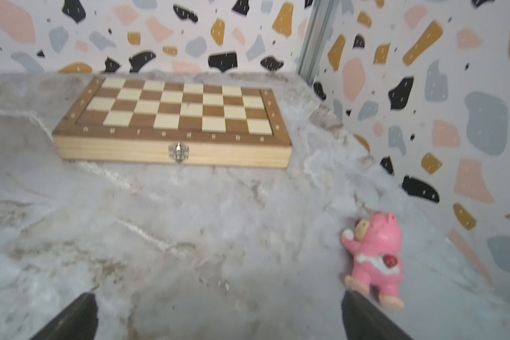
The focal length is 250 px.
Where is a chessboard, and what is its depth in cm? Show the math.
Pixel: (177, 114)
Opposite edges: (63, 117), (285, 125)
Span in the image = sqrt((285 - 63)^2 + (125 - 117)^2) = 222 px
Physical span: about 23.8 cm
Depth = focal length * physical span / span in the image = 250 * 23.8 / 222 = 26.8 cm
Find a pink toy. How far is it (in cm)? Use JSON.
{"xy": [375, 257], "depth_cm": 18.3}
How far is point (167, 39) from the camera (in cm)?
43.7
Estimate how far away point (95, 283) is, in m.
0.18
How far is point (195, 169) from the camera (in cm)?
26.7
